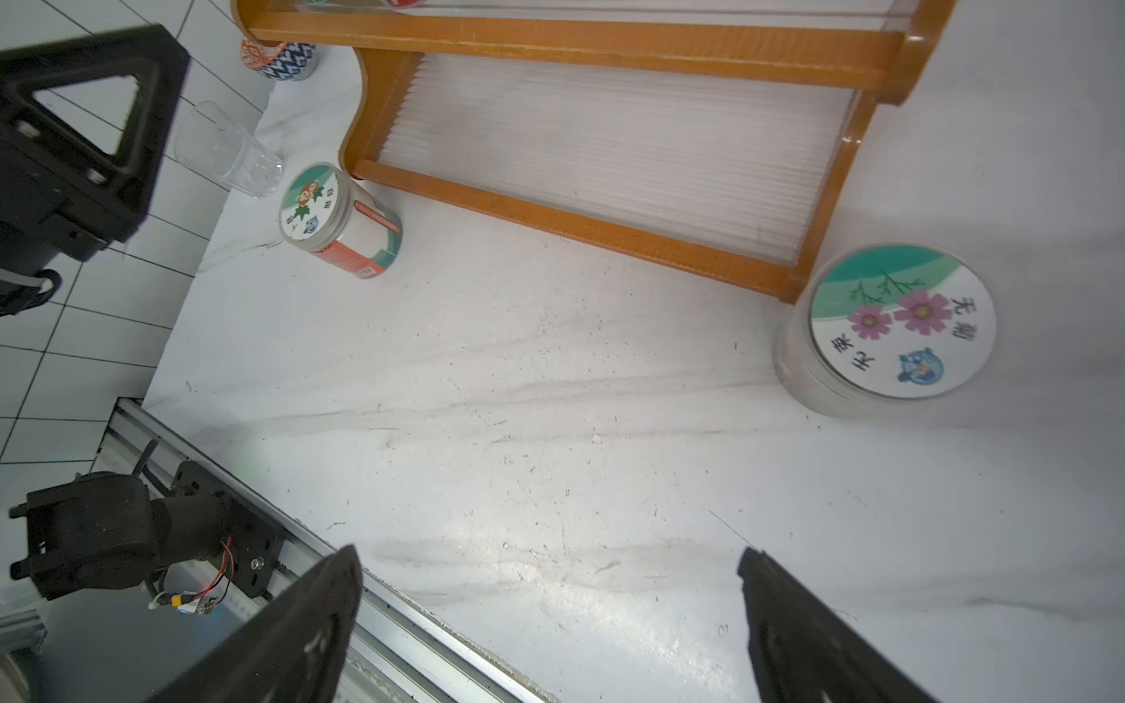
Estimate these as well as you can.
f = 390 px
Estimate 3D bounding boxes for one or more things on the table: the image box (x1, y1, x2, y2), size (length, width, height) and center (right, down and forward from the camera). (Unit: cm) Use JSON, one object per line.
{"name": "round lidded jar", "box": [775, 244, 997, 417], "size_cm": [8.5, 7.5, 8.7], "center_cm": [17.9, -0.4, 24.7]}

